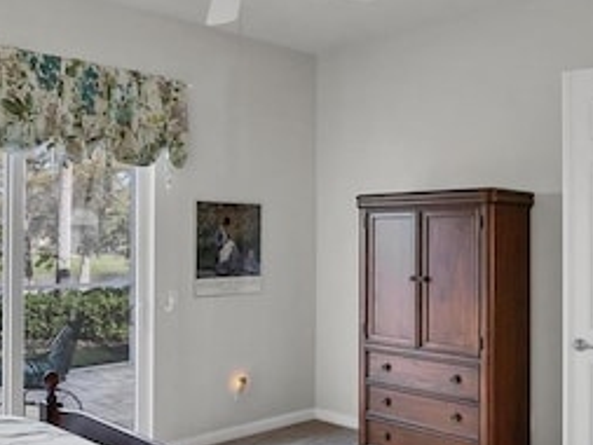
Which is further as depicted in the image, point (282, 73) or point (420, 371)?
point (282, 73)

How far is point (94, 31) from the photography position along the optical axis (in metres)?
4.44

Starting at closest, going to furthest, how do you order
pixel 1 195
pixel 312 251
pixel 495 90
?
pixel 1 195, pixel 495 90, pixel 312 251

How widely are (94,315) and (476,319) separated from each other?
7.43 ft

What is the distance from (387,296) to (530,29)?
1.84m

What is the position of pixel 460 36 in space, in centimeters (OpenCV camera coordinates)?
(106, -121, 499)

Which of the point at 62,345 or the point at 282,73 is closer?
the point at 62,345

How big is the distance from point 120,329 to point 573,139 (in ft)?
9.43

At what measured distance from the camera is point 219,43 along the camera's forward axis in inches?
203

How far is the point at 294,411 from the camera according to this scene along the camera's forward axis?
223 inches

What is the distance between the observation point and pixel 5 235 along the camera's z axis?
13.4 feet

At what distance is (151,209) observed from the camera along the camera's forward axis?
15.7ft

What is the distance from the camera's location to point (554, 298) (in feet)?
14.9

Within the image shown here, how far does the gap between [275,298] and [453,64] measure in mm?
2055

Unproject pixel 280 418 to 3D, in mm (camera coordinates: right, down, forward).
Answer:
(-131, 1443, 5544)

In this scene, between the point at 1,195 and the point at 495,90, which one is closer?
the point at 1,195

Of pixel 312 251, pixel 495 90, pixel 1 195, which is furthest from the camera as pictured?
pixel 312 251

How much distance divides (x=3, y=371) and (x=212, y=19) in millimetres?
2334

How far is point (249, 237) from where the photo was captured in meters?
5.34

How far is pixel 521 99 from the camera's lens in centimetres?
470

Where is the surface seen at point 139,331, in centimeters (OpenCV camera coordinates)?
(-101, 70, 475)

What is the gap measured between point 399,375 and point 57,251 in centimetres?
221

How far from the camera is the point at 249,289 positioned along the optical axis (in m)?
5.35
